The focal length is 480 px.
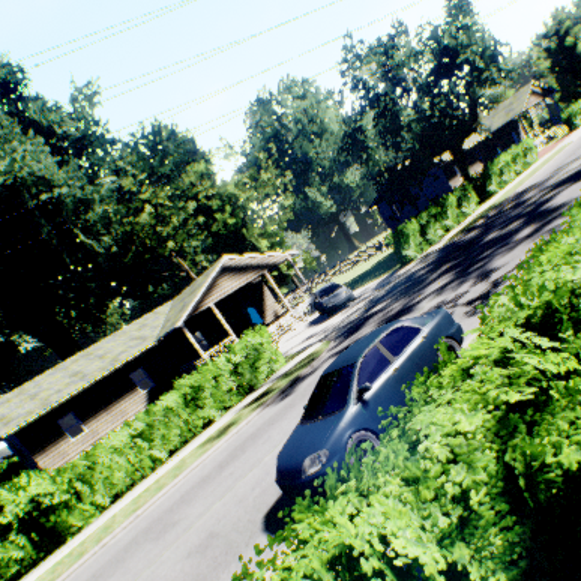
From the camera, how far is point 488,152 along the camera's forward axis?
55637 mm

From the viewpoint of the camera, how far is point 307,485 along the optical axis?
7.40 meters

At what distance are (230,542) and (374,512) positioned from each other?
22.3 feet

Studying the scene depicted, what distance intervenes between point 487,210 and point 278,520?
26851 mm

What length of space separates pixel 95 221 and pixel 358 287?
1012 inches

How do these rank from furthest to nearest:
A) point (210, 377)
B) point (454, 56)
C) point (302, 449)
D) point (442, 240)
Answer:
point (454, 56)
point (442, 240)
point (210, 377)
point (302, 449)

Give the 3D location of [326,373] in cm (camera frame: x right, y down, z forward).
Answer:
(74, 166, 932)

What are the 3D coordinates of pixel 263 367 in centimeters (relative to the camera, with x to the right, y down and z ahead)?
(-113, 356, 2187)

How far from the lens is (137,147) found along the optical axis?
54.8 m

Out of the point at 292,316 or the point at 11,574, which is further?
the point at 292,316

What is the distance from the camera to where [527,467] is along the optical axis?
11.3 feet

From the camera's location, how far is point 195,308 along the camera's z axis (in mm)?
32272

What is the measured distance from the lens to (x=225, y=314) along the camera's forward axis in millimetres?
38755

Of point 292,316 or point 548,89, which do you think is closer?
point 292,316

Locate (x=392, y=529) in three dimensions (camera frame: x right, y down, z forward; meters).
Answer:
(0.62, 1.46, 2.72)

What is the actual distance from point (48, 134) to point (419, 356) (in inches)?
2264

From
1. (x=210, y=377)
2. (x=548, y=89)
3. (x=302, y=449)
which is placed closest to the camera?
(x=302, y=449)

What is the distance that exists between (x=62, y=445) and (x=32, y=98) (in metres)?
40.6

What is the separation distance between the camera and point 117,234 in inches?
1957

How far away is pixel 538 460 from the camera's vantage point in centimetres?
348

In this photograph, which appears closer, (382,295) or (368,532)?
(368,532)

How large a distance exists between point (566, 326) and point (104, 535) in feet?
47.1

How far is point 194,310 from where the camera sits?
32.2 m
